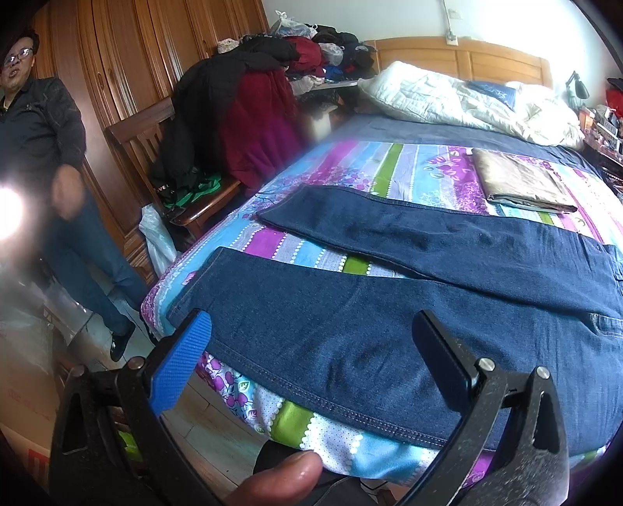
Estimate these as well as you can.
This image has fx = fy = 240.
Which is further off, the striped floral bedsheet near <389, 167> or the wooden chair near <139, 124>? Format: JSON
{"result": "wooden chair"}
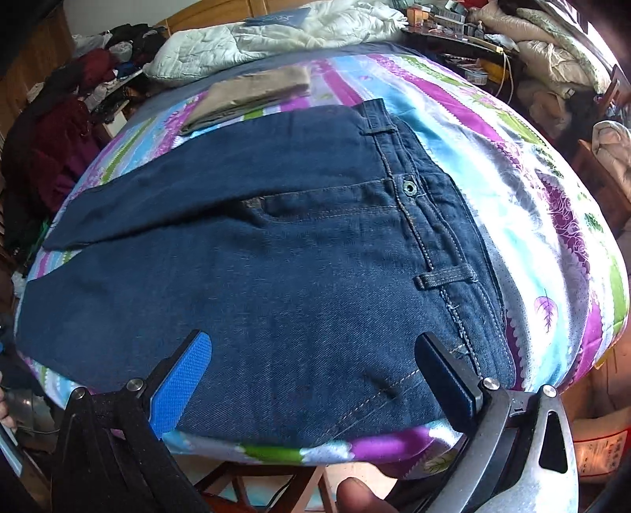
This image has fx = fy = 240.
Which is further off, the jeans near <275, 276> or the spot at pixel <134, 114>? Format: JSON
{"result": "spot at pixel <134, 114>"}
